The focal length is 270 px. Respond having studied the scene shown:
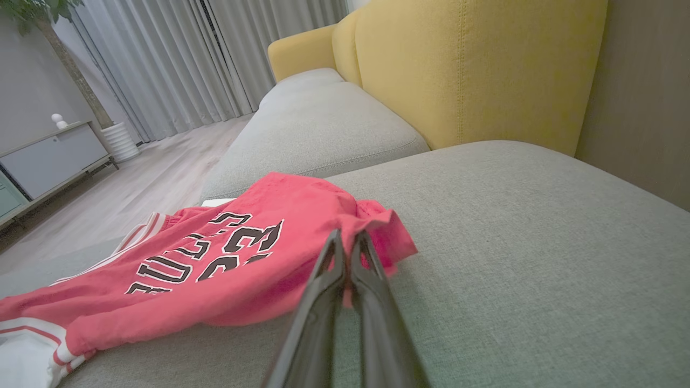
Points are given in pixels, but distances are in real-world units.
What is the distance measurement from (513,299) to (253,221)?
27.6 centimetres

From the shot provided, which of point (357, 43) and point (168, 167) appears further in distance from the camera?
point (168, 167)

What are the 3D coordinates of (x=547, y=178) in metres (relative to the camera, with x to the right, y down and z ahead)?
(0.237, -0.044, 0.307)

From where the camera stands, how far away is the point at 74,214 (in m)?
1.764

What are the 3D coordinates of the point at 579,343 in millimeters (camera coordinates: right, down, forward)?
(141, 78, 155)

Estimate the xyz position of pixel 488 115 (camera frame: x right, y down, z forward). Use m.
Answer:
(0.281, -0.199, 0.520)

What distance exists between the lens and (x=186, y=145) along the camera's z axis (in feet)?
8.720

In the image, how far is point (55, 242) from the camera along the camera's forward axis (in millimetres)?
1434

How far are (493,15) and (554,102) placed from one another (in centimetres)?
21.9

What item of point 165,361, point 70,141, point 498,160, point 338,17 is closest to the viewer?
point 165,361

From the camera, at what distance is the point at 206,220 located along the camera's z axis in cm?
35.1

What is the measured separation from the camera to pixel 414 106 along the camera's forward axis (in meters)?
0.688

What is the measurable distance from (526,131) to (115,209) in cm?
213.4

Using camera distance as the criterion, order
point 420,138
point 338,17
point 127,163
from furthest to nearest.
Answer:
point 338,17, point 127,163, point 420,138

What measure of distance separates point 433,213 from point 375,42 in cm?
93.1

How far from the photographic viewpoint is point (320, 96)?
3.746ft

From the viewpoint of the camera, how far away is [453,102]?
0.529 metres

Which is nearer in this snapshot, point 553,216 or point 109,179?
point 553,216

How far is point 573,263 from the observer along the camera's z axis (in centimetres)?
20.1

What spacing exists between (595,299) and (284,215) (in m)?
0.270

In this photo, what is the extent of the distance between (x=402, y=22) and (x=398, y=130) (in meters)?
0.278

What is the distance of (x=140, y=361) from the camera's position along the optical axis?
20.5 cm

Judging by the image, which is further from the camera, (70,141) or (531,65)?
(70,141)
